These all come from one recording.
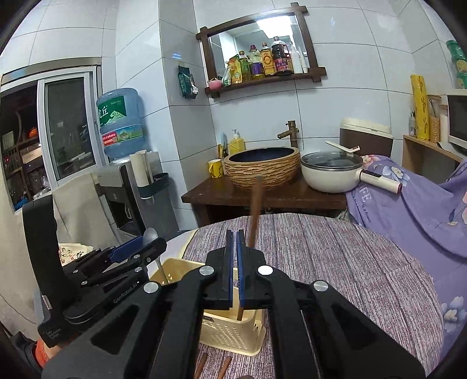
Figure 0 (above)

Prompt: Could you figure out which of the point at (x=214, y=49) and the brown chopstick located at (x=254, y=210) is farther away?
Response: I'd go with the point at (x=214, y=49).

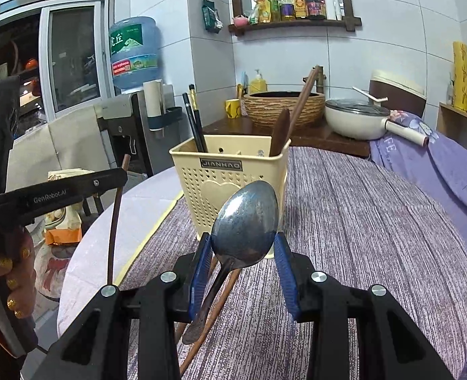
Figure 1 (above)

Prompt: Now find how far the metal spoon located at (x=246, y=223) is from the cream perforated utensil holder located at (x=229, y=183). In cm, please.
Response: It comes to 12.2 centimetres.

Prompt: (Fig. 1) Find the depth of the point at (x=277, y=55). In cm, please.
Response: Maybe 99.8 centimetres.

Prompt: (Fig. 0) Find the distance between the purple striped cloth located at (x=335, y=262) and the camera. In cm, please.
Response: About 33.4 centimetres from the camera.

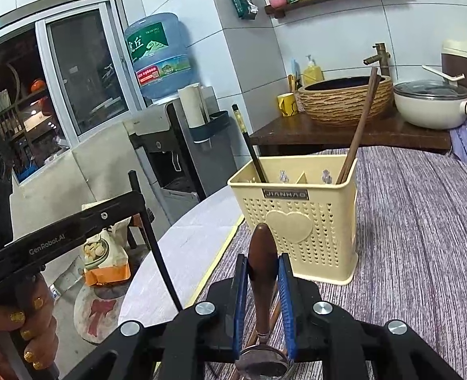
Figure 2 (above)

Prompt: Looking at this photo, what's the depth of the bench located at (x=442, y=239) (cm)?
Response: I'd estimate 26.3 centimetres.

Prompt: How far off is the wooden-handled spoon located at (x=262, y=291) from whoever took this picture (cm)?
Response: The camera is 11.2 centimetres from the wooden-handled spoon located at (x=262, y=291).

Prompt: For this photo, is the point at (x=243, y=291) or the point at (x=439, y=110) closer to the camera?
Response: The point at (x=243, y=291) is in front.

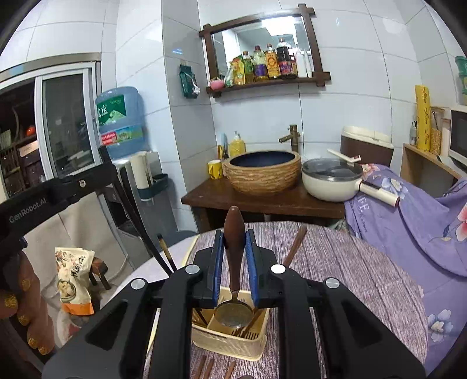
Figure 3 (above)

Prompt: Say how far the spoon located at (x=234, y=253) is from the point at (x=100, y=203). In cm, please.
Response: The distance is about 116.4 centimetres.

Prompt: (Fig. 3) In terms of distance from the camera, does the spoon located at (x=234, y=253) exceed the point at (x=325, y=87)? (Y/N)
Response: N

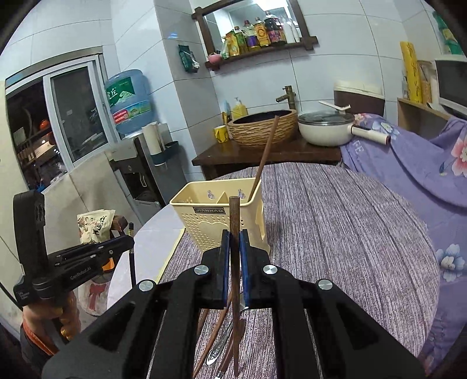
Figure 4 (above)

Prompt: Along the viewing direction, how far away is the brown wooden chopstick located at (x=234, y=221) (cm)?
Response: Maybe 12.4 centimetres.

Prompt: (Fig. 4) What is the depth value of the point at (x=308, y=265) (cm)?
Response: Approximately 28.0 centimetres.

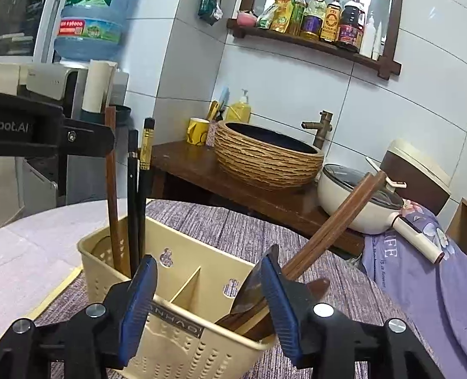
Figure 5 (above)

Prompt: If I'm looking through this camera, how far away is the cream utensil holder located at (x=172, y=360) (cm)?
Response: 15.6 centimetres, roughly.

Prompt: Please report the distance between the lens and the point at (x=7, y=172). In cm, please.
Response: It's 80.7 centimetres away.

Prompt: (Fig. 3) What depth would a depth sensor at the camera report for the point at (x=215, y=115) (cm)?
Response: The point at (x=215, y=115) sits about 116.1 centimetres away.

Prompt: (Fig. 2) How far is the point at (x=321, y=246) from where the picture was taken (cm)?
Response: About 27.2 centimetres from the camera.

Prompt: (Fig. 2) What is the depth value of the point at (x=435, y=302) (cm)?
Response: Looks like 19.4 centimetres.

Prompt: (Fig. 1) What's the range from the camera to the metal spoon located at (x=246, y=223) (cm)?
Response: Approximately 11.9 centimetres.

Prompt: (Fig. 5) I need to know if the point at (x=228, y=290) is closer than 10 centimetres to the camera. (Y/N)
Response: N

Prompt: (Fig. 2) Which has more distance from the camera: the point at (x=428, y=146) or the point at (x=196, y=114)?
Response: The point at (x=196, y=114), I'd say.

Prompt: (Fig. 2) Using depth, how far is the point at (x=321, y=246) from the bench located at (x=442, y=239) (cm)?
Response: Just about 20.4 centimetres.

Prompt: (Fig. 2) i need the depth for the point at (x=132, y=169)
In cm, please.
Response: Looks like 118.2 centimetres.

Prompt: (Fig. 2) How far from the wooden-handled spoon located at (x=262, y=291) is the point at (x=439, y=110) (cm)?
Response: Roughly 74.5 centimetres.

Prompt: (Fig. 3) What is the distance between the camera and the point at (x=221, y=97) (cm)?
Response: 108.9 centimetres from the camera.

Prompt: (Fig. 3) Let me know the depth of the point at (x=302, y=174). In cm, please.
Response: Depth: 72.4 centimetres.

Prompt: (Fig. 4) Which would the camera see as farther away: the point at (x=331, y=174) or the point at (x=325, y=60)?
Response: My answer is the point at (x=325, y=60).

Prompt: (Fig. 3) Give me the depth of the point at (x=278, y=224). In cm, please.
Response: I'd estimate 58.5 centimetres.

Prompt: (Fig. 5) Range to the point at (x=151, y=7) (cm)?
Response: The camera is 76.8 centimetres from the point at (x=151, y=7).

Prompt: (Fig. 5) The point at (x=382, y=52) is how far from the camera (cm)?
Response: 83.2 centimetres, roughly.

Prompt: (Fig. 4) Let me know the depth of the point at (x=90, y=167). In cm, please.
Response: Somewhere near 86.6 centimetres.

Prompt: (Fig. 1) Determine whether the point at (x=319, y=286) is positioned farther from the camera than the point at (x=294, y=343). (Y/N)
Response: N

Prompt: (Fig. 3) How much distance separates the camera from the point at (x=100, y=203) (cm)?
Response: It's roughly 90.8 centimetres from the lens.

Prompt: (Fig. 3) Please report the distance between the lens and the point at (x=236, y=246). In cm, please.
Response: 11.4 centimetres from the camera.

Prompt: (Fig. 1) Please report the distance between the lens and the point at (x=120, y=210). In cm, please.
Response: Somewhere near 42.7 centimetres.

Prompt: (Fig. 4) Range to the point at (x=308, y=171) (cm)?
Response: Depth: 56.7 centimetres.

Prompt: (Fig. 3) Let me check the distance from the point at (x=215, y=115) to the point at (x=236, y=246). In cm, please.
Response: About 118.2 centimetres apart.

